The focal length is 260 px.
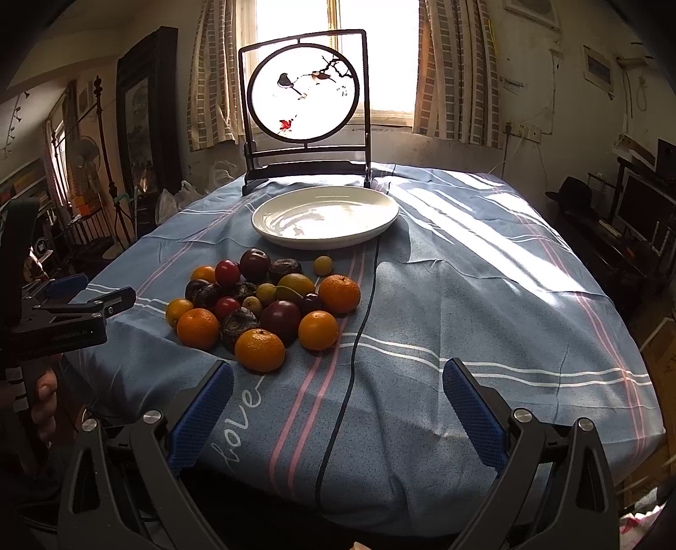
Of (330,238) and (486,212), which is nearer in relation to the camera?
(330,238)

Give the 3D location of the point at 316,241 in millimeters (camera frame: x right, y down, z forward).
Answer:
(-31, -62, 342)

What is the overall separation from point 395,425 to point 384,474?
35 mm

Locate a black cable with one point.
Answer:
(362,327)

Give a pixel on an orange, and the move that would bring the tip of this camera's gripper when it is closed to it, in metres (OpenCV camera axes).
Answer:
[260,350], offset (-0.065, 0.013, 0.070)

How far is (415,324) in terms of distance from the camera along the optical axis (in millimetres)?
245

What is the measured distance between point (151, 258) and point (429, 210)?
1.872ft

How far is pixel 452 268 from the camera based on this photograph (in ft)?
1.010

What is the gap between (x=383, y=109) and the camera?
110.7 cm

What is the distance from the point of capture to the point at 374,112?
3.653 ft

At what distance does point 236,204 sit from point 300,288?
1.434ft

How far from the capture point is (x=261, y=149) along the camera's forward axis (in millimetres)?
1336

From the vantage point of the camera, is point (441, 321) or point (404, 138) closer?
point (441, 321)

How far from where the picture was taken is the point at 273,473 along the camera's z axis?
142mm

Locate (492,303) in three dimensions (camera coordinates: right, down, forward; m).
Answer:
(0.178, 0.018, 0.266)

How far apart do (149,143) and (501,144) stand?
6.788 ft

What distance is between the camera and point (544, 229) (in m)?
0.407

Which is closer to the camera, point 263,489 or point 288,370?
point 263,489

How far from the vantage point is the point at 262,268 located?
31.7cm
